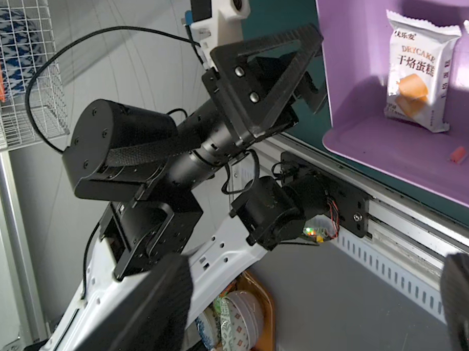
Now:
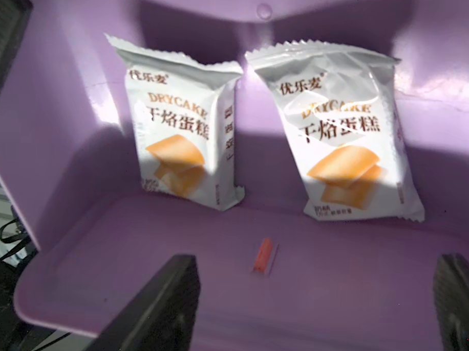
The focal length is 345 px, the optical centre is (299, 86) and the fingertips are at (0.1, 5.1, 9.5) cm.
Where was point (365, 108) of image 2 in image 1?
out of view
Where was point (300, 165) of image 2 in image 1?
out of view
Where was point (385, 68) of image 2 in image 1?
out of view
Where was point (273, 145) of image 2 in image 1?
out of view
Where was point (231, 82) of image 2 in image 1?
[452, 41]
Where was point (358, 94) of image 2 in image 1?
out of view
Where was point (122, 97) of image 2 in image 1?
[385, 54]
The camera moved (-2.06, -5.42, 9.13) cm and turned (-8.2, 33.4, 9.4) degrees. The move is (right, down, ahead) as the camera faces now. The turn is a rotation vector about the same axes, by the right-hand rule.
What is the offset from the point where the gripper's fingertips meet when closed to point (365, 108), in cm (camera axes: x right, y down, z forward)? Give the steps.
Same point in image 1: out of view, so can't triangulate
Estimated depth ~ 14.2 cm
Right of the camera = (x - centre x) * depth / focal length = (365 - 299) * 14.2 / 345 = 2.7 cm
Down from the camera = (y - centre y) * depth / focal length = (108 - 86) * 14.2 / 345 = 0.9 cm
Offset = (right, down, depth) - fingertips = (2.7, 0.9, 14.2) - (0.1, 5.1, 9.5) = (2.6, -4.2, 4.7) cm
Would the fingertips close on that exact spot? no
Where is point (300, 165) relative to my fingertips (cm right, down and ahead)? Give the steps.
Same point in image 1: out of view, so can't triangulate
Estimated depth ~ 15.6 cm
Right of the camera ~ 0.0 cm
Down from the camera ~ 3.3 cm
Offset = (right, down, depth) - fingertips = (0.0, 3.3, 15.6) - (0.1, 5.1, 9.5) = (-0.1, -1.8, 6.1) cm
Would the fingertips close on that exact spot? no
